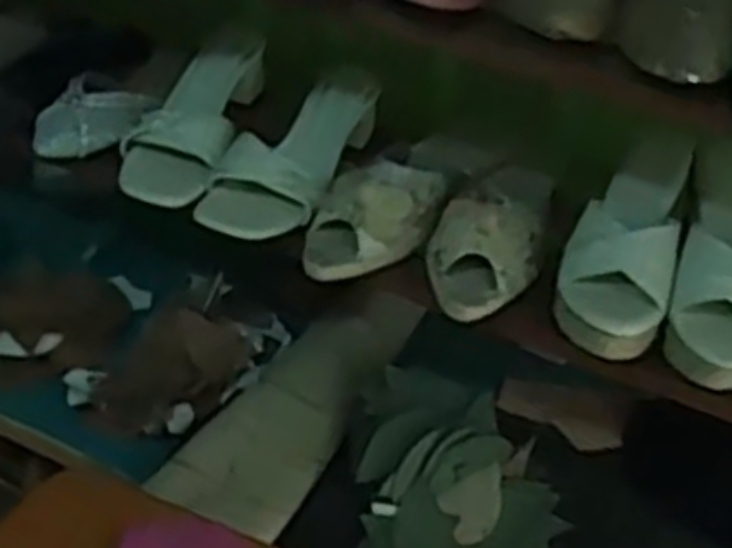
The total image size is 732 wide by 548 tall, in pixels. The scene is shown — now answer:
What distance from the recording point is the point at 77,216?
132.0 cm

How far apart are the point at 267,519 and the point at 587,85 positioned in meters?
0.479

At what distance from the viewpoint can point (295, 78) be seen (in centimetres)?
114.9

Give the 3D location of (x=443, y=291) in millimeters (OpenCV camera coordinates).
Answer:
(60, 13, 905)

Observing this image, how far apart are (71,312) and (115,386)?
15.9 centimetres

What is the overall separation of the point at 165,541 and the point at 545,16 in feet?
1.644

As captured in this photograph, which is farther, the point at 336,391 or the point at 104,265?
the point at 104,265

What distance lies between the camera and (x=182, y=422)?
3.684ft

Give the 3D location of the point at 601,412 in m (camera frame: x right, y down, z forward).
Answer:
(0.236, 0.139, 1.186)

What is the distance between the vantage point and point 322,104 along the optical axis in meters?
1.029

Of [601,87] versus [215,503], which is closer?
[601,87]

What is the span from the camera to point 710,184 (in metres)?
0.955

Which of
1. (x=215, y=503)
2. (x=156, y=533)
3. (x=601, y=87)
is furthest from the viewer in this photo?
(x=215, y=503)

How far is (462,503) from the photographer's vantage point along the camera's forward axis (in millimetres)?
1042

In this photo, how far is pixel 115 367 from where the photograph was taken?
1.164 m

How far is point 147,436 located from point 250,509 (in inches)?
5.68

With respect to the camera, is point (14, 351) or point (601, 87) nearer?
point (601, 87)

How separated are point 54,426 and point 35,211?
0.312 m

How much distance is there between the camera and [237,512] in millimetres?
1022

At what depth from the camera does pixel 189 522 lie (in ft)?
3.068

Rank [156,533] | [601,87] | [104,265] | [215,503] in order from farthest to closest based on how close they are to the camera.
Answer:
1. [104,265]
2. [215,503]
3. [156,533]
4. [601,87]

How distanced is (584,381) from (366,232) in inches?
14.77

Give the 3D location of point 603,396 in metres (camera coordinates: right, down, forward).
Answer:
(0.238, 0.124, 1.186)
